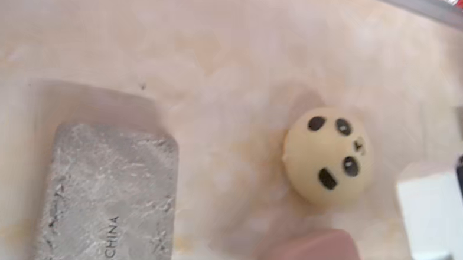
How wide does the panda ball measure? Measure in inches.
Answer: Maybe 2.4 inches.
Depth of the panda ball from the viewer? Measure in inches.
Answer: About 10.7 inches.
